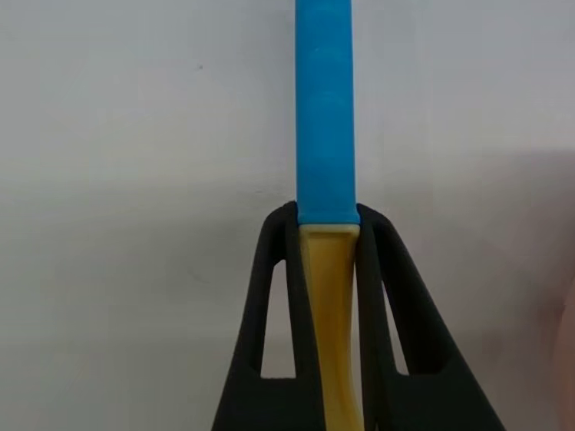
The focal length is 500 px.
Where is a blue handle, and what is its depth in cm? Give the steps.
Location: (325, 42)
Endpoints: (295, 93), (352, 91)
Apparent span = √((352 − 295)² + (93 − 91)²) = 57 px
True span ≈ 1.3 cm
Distance from the camera = focal length × true span ÷ apparent span = 500 × 1.3 ÷ 57 = 11.4 cm
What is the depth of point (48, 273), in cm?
15.7
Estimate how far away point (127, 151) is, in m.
0.155
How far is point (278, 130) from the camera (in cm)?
15.9
